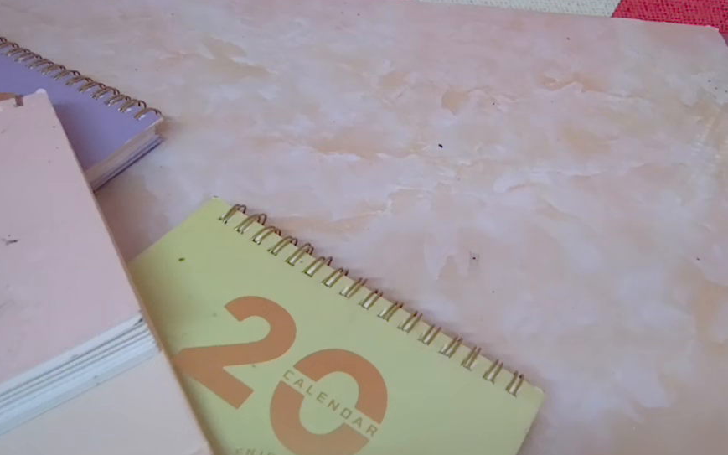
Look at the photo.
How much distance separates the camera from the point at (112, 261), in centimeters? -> 20.2 centimetres
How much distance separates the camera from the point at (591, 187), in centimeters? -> 27.2 centimetres
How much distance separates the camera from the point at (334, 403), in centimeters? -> 18.3 centimetres
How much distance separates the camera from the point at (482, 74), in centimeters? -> 33.9 centimetres
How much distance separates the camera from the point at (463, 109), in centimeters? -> 31.4 centimetres
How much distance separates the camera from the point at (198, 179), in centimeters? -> 27.0 centimetres
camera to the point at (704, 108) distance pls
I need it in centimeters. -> 32.2 centimetres
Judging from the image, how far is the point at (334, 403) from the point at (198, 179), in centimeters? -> 13.1 centimetres
